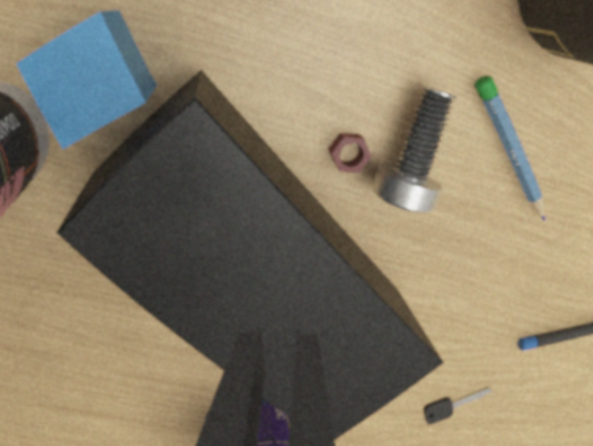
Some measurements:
Prompt: Need to know if the block at (x=88, y=76) is further from the camera than the bolt at (x=416, y=157).
Response: No.

Prompt: Work out how far the box at (x=245, y=256) is from the camera's viewpoint. (Unit: mm) Just the number.
Response: 166

Prompt: From where this photo was taken, how far away is the nut at (x=352, y=164)? (Unit: mm) Just the number.
Response: 221

Prompt: Along the viewing direction, how far away is the pencil at (x=510, y=140)? (Unit: mm) Just the number.
Response: 224

Prompt: From where the camera stands, is the point at (x=43, y=272) or the point at (x=30, y=3) closer?
Response: point at (x=30, y=3)

Prompt: Depth estimate for the point at (x=291, y=88), please. (Unit: mm) Just the number.
Response: 207

Prompt: Say whether the point at (x=573, y=204) sits closer to the lens than the point at (x=466, y=421) does.
Response: Yes.

Prompt: Any idea how far the block at (x=88, y=76) is from the bolt at (x=416, y=157)? (Unit: mm) Just the number.
Response: 136

